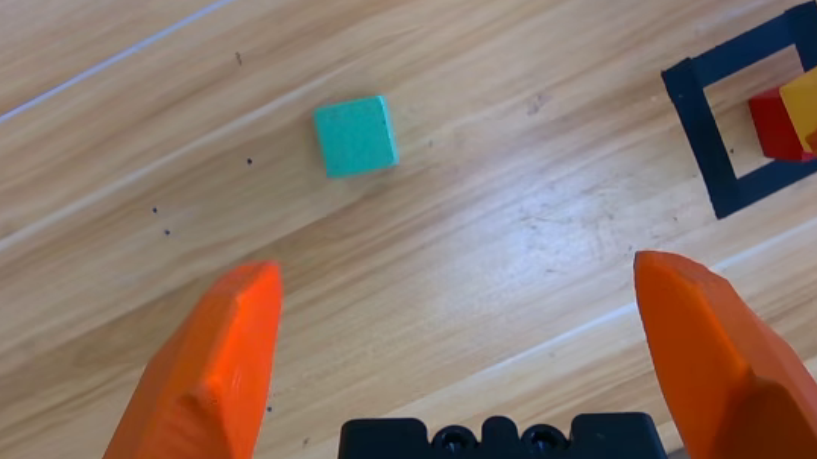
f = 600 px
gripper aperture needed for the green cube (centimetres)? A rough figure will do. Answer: Around 4 cm
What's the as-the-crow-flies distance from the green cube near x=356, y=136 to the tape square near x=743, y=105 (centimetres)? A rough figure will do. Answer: Around 24 cm
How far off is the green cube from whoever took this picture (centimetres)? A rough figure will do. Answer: Around 33 cm
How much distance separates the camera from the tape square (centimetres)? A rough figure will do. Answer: Around 37 cm
